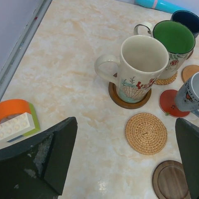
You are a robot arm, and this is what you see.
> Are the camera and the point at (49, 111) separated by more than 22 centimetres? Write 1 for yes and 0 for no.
1
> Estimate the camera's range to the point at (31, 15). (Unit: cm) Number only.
59.4
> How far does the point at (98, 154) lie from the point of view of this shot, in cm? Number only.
38.3
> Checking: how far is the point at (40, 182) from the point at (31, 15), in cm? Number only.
61.5
